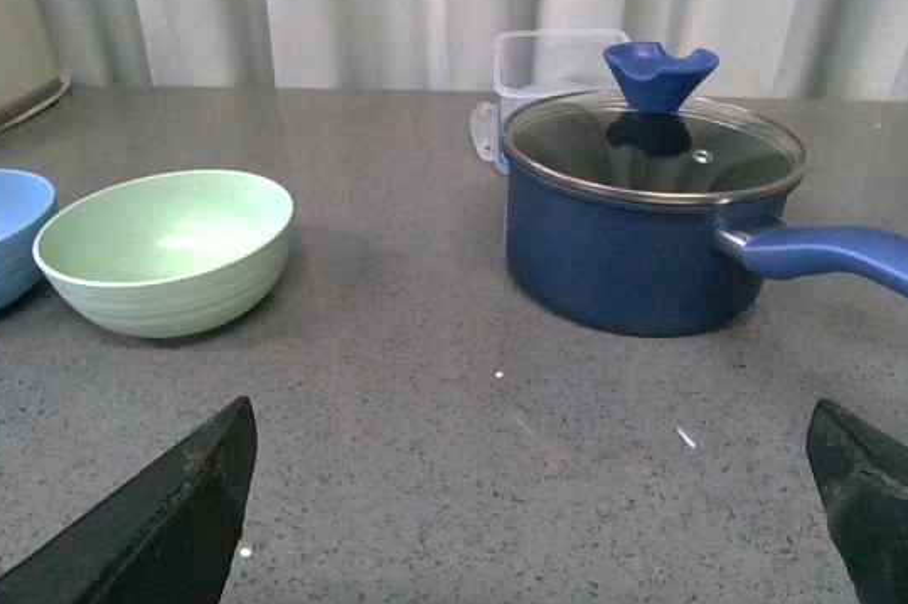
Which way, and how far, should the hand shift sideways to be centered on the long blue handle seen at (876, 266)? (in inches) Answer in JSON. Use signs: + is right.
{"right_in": 6.1}
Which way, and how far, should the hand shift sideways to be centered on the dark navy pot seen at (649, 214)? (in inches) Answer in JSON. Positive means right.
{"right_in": 3.2}
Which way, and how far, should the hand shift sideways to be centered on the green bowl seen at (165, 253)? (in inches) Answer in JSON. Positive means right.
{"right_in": -7.8}
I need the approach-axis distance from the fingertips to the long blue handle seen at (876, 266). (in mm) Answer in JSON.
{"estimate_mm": 152}
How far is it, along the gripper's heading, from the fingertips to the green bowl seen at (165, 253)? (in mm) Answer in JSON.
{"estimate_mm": 294}
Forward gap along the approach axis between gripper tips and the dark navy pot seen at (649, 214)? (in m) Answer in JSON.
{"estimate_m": 0.219}
